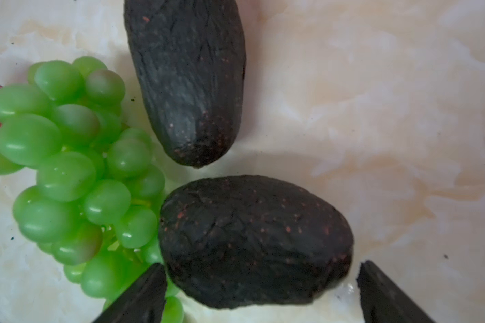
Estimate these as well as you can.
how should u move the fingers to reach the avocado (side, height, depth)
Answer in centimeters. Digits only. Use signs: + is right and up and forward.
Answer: [-0.1, +2.0, -0.2]
